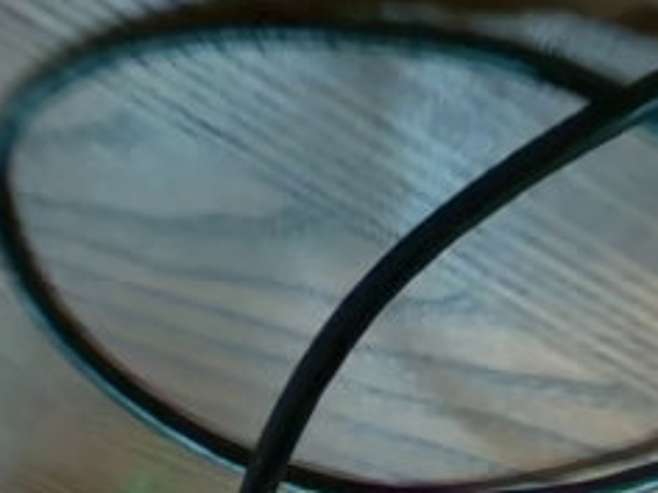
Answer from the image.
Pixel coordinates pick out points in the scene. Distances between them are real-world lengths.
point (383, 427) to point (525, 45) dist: 0.089 m
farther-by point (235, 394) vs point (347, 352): 0.027 m
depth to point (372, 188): 0.139 m
